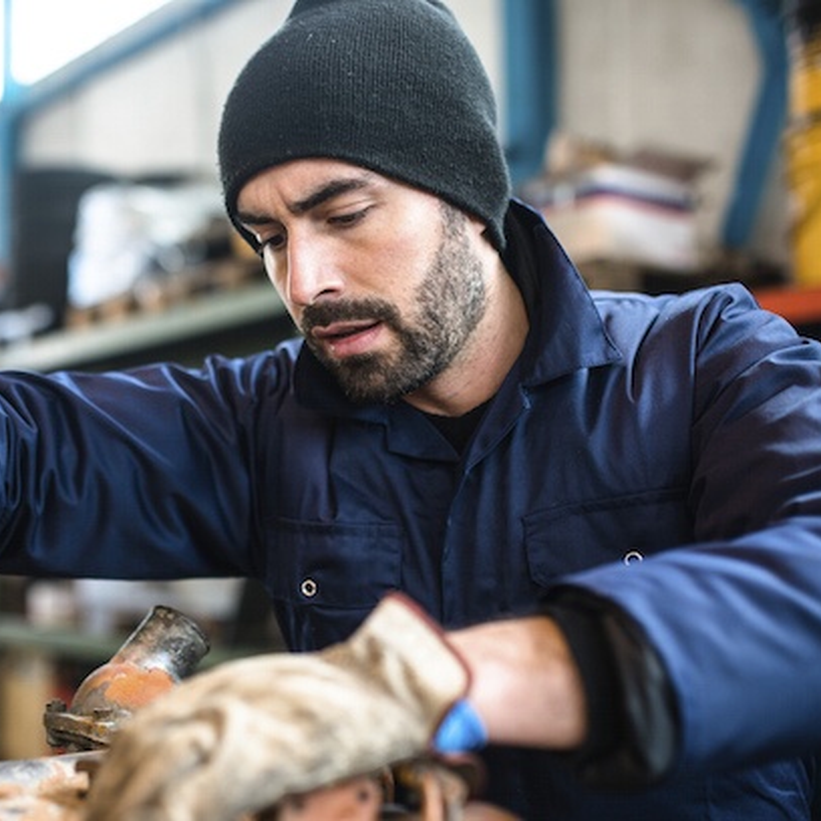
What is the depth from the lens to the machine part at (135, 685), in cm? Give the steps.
Edges: (53, 750), (195, 620)
True span across the view ≈ 23.9 cm
Span in the image = √((195 − 53)² + (750 − 620)²) = 193 px
Focal length ≈ 1200 px
Distance from the camera = focal length × true span ÷ span in the image = 1200 × 23.9 ÷ 193 = 148.6 cm
